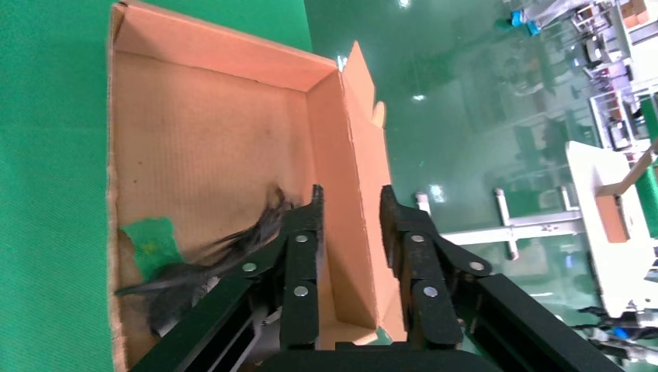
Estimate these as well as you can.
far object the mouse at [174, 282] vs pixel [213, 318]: The mouse at [174, 282].
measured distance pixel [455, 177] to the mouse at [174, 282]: 1949 mm.
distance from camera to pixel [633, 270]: 1307 mm.
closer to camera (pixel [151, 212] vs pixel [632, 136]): Pixel [151, 212].
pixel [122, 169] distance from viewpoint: 223 mm.
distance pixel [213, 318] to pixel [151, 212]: 178 mm.
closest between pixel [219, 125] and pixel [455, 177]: Pixel [219, 125].
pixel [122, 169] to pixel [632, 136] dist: 6319 mm.
